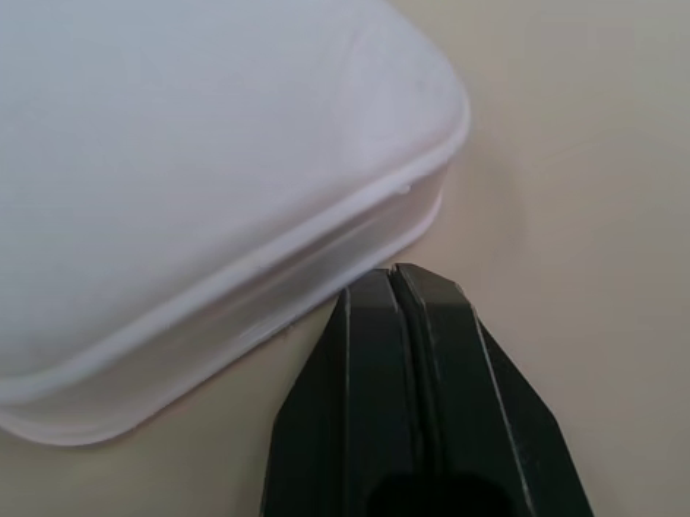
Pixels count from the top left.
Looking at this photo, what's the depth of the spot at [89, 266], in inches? 2.9 in from the camera.
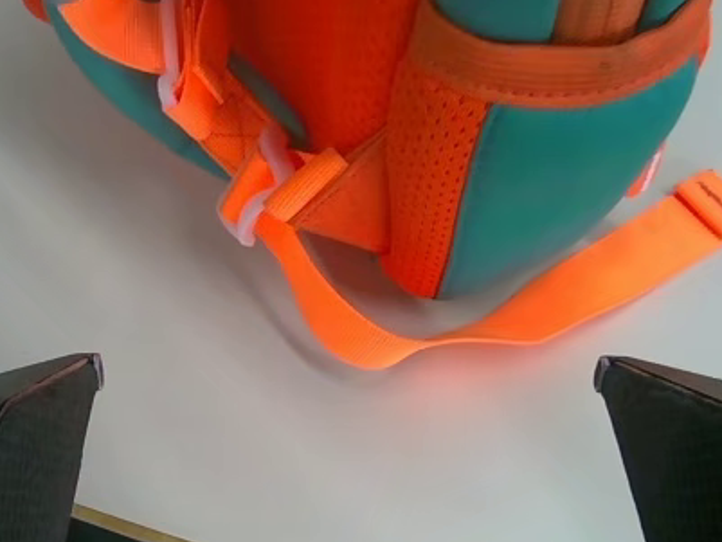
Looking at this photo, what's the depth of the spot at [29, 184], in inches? 10.2 in from the camera.
